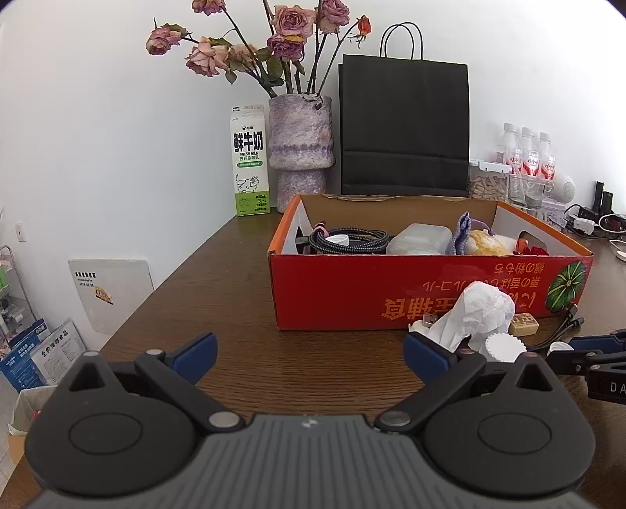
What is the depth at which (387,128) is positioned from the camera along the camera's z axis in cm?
49.8

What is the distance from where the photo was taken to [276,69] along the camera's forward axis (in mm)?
472

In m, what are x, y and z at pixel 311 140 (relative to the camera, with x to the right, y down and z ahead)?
(0.001, -0.224, 0.507)

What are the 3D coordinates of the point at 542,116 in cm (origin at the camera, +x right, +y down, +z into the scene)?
(60.8, -38.2, 51.0)

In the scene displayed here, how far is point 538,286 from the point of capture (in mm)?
209

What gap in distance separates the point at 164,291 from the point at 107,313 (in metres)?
0.847

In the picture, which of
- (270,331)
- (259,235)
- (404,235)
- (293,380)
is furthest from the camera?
(259,235)

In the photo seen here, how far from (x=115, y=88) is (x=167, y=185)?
1.168 ft

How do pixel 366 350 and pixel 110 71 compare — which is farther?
pixel 110 71

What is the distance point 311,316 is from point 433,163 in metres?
0.434

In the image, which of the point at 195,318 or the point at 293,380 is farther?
the point at 195,318

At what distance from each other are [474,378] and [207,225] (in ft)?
2.418

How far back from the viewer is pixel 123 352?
8.29 inches

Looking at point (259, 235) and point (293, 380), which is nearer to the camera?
point (293, 380)

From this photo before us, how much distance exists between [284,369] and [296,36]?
46.6 cm

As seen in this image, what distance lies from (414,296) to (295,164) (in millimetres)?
385

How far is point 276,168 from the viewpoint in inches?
21.40

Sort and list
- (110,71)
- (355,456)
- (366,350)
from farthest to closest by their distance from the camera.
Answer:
1. (110,71)
2. (366,350)
3. (355,456)

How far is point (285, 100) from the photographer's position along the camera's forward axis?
47.8 cm

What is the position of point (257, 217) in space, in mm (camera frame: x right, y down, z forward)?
(-108, -91, 583)

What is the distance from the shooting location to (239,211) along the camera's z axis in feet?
1.950

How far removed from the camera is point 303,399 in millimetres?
175

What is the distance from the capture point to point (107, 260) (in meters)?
0.803
